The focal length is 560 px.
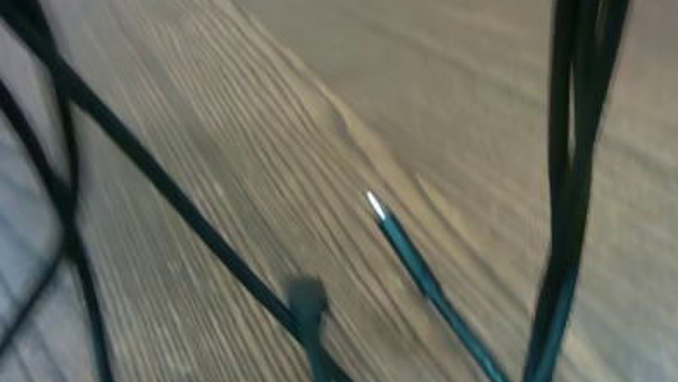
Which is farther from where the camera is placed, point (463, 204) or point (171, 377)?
point (463, 204)

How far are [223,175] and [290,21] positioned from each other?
0.490ft

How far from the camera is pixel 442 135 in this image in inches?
11.43

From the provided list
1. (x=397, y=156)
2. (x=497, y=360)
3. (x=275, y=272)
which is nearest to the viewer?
(x=497, y=360)

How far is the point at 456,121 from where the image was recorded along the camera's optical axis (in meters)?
0.296

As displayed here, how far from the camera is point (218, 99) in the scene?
355 mm

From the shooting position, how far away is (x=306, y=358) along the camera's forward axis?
0.219m

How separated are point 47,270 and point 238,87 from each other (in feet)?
0.488

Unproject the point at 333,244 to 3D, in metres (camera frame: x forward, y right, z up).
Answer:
(0.255, -0.002, -0.024)

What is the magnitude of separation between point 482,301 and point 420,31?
8.07 inches

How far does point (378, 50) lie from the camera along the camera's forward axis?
357 millimetres

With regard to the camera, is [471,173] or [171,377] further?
[471,173]

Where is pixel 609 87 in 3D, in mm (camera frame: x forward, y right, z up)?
(291, 146, 56)

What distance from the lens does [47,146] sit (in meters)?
0.357

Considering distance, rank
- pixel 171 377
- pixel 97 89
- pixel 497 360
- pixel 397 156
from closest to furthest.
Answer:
1. pixel 497 360
2. pixel 171 377
3. pixel 397 156
4. pixel 97 89

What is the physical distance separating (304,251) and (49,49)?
11.67 inches

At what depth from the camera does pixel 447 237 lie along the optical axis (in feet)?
0.802

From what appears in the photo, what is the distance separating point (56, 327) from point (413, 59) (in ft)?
0.769

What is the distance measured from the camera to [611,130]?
0.268 metres

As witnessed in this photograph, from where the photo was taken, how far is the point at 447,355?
0.205 m

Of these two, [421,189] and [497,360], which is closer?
[497,360]

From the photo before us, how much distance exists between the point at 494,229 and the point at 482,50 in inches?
5.47

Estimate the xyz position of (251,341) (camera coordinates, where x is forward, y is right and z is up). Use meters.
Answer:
(0.230, -0.035, -0.061)
